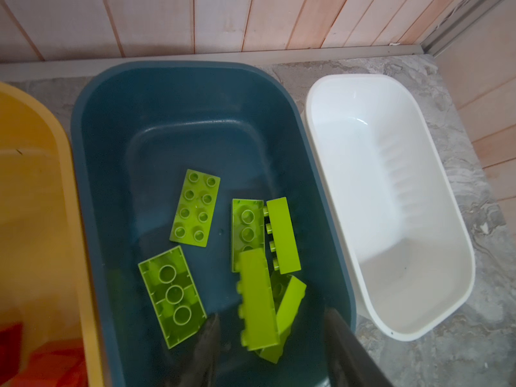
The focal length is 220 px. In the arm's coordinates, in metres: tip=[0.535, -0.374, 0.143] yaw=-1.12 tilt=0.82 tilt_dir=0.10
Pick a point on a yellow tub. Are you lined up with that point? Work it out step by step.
Yellow tub: at (29, 282)
Going straight down, the gripper lands at: (241, 300)
Offset right in the image ≈ -0.144 m
Offset up in the image ≈ 0.011 m
Image right, in the arm's axes = (cos(yaw), sin(yaw)) = (cos(-1.12), sin(-1.12)) = (0.436, -0.900)
Image up, in the arm's axes = (-sin(yaw), cos(yaw)) = (0.900, 0.436)
Move = offset right · image right + offset up · image up = -0.144 · (0.436, -0.900) + 0.011 · (0.900, 0.436) = (-0.053, 0.134) m
Target = tip + move = (0.535, -0.374) + (-0.053, 0.134) = (0.482, -0.240) m
Length of the move = √((-0.053)² + 0.134²) = 0.144 m
Lined up (within 0.02 m)? 0.144 ≥ 0.02, so no
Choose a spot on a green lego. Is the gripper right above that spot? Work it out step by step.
Green lego: at (199, 191)
Going straight down, the gripper lands at: (241, 300)
Offset right in the image ≈ -0.034 m
Offset up in the image ≈ 0.083 m
Image right, in the arm's axes = (cos(yaw), sin(yaw)) = (cos(-1.12), sin(-1.12)) = (0.436, -0.900)
Image up, in the arm's axes = (-sin(yaw), cos(yaw)) = (0.900, 0.436)
Move = offset right · image right + offset up · image up = -0.034 · (0.436, -0.900) + 0.083 · (0.900, 0.436) = (0.060, 0.067) m
Target = tip + move = (0.535, -0.374) + (0.060, 0.067) = (0.595, -0.307) m
Length of the move = √(0.060² + 0.067²) = 0.090 m
Lined up (within 0.02 m)? 0.090 ≥ 0.02, so no
